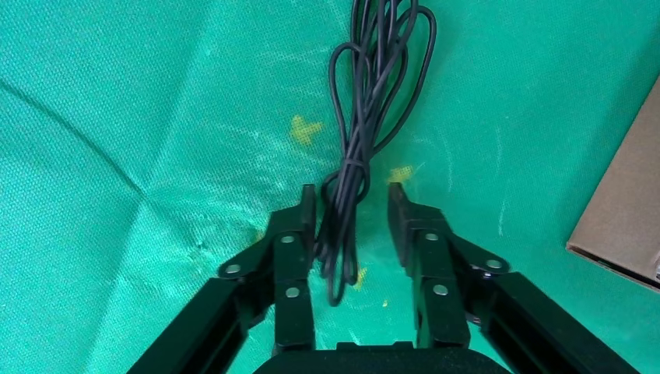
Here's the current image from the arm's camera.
Looking at this photo, would you say point column 644, row 152 is nearer to the camera than point column 342, row 356?
A. No B. Yes
-> A
What distance separates point column 489, row 256 from the camera?
A. 4.6 inches B. 9.5 inches C. 19.5 inches D. 40.1 inches
-> A
Estimate depth: point column 75, row 335.
A. 9.4 inches B. 4.4 inches C. 3.1 inches D. 6.4 inches
-> D
